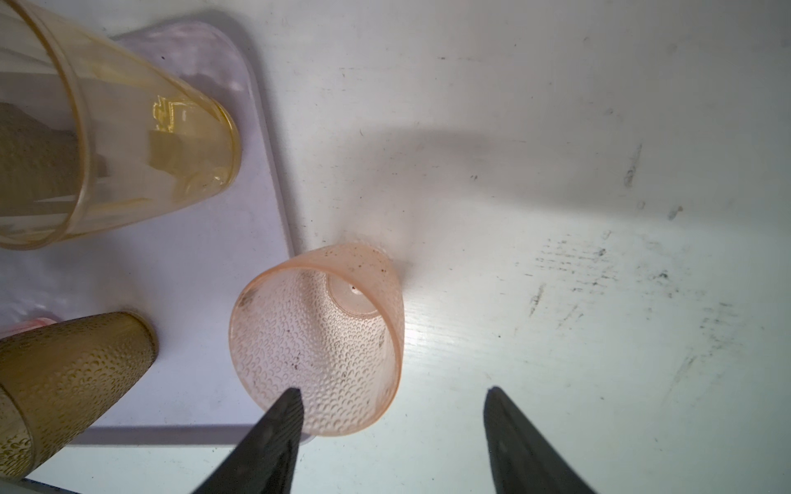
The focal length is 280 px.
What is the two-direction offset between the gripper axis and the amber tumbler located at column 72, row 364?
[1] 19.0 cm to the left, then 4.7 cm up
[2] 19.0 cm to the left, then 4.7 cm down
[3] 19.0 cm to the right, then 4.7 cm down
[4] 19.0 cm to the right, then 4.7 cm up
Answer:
[2]
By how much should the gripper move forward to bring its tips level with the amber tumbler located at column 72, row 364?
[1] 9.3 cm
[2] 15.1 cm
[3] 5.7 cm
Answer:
[3]
